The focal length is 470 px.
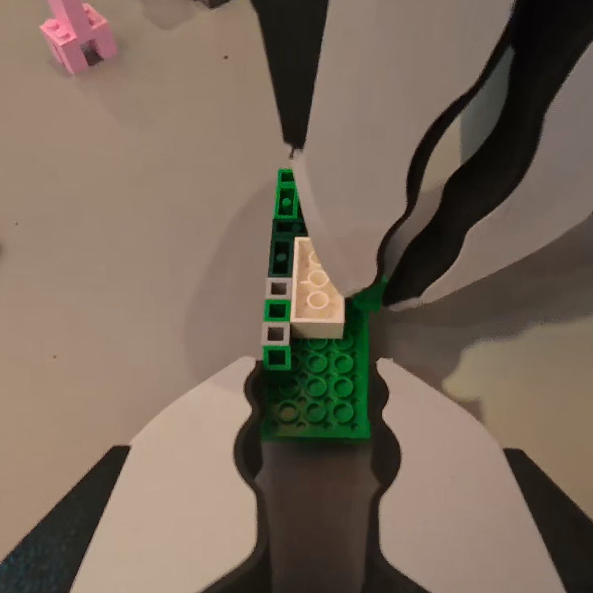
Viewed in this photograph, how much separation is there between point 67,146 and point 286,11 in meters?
0.168

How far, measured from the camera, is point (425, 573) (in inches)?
2.41

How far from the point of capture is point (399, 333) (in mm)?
168

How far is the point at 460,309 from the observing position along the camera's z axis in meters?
0.173

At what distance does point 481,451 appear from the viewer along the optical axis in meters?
0.087

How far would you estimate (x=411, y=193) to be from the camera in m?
0.102

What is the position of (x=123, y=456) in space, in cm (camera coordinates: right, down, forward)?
(-3.3, 3.2, 8.8)

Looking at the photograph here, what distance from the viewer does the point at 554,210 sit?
100 millimetres

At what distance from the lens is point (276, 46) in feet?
0.270

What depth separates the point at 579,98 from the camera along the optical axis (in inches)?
3.30

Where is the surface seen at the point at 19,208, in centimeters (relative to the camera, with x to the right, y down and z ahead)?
(-10.6, -3.0, 20.0)

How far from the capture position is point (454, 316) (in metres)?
0.172

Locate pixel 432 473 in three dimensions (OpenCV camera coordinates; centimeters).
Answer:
(2.6, 3.3, 8.1)
